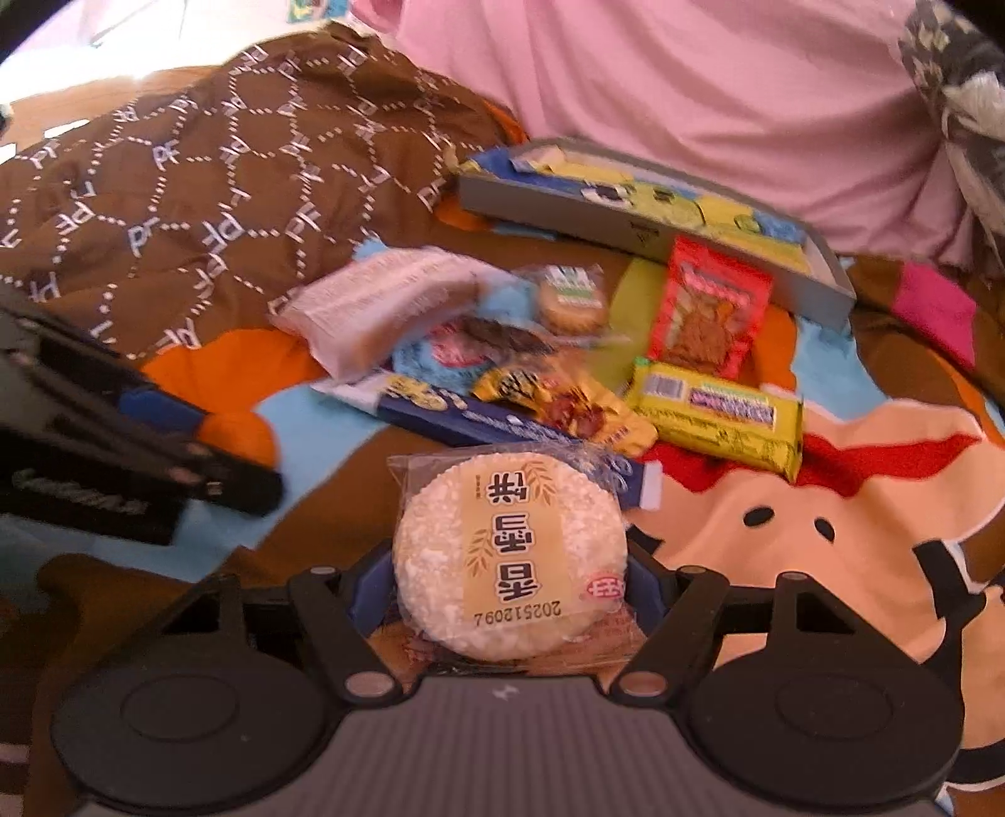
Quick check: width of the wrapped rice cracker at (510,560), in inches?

2.4 inches

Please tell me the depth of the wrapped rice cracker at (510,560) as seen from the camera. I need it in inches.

4.6 inches

